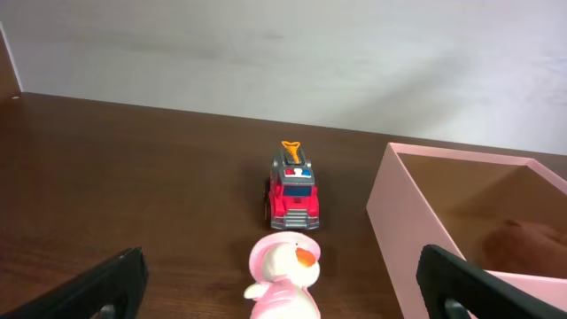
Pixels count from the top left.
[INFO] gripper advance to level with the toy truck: 19.7 cm
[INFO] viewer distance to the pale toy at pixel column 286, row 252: 25.2 cm
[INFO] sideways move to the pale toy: 0.3 cm right
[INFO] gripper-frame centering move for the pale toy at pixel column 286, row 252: 0.3 cm right, then 11.1 cm down
